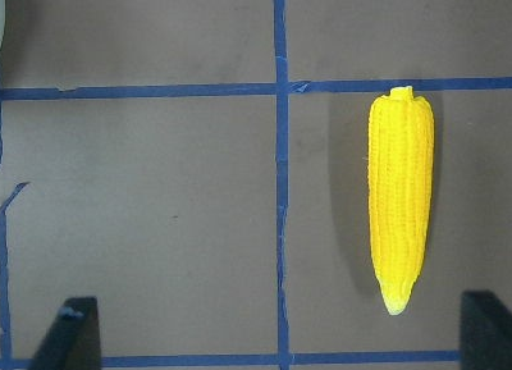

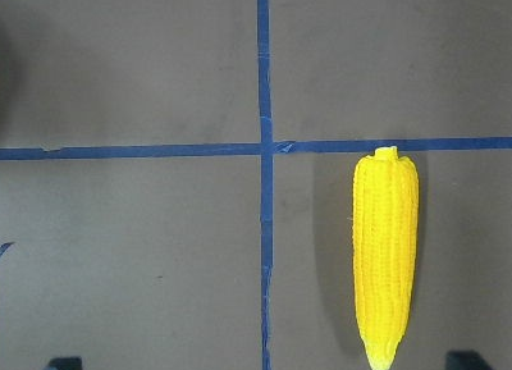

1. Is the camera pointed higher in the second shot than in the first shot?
yes
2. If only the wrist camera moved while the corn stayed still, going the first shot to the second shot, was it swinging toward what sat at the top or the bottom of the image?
the top
